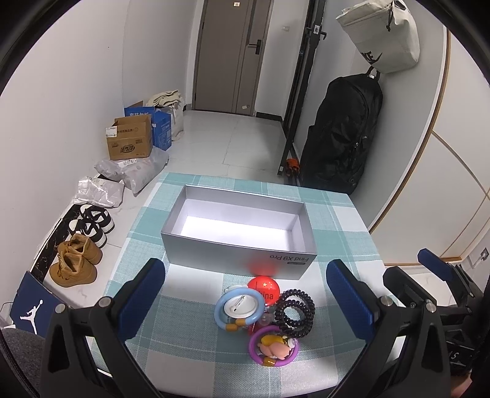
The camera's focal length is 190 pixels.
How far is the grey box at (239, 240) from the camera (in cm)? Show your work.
Real span ~ 11.5 cm
Endpoints: (234, 274), (246, 193)
Span in the image = sqrt((246 - 234)**2 + (274 - 193)**2) = 82 px
Distance from the camera = focal length * real span / span in the image = 190 * 11.5 / 82 = 26.6 cm
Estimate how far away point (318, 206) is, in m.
0.372
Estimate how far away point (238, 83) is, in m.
2.010
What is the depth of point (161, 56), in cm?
114.7
